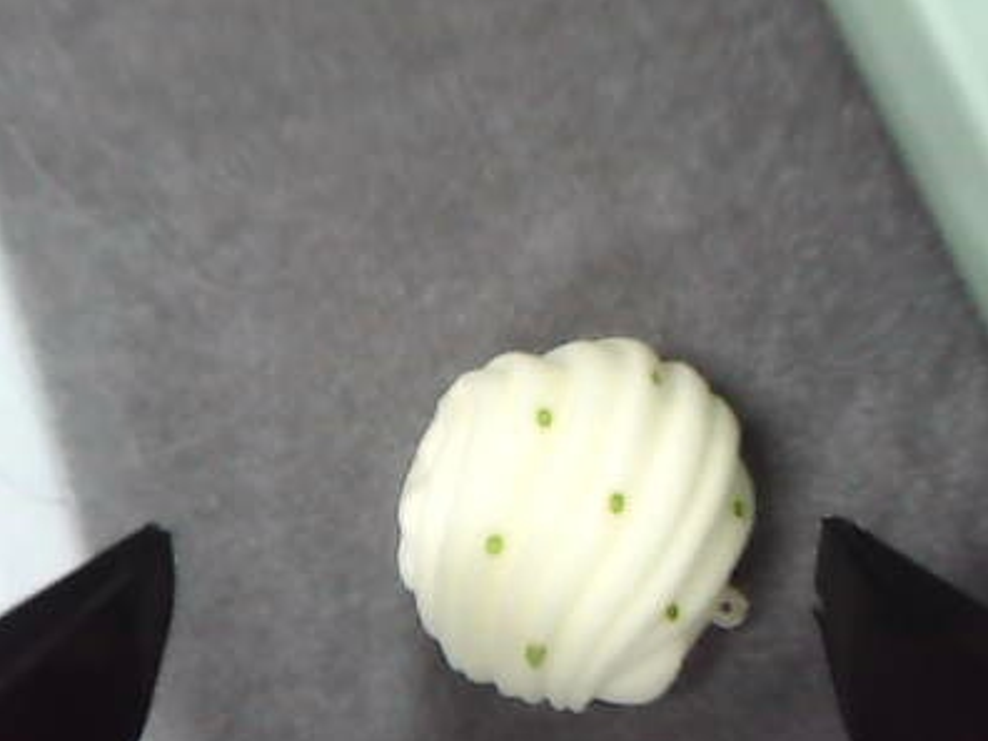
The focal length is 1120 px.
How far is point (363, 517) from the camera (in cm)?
19.2
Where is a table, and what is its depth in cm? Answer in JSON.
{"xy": [328, 71], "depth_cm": 21.0}
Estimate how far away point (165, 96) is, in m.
0.210
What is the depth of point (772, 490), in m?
0.190
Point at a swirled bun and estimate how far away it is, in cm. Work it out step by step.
Pixel: (580, 522)
Endpoints: (576, 343), (576, 709)
Apparent size = 709 − 343 = 366 px
Physical size ≈ 5.4 cm
Depth = focal length × physical size ÷ apparent size = 1120 × 5.4 ÷ 366 = 16.5 cm
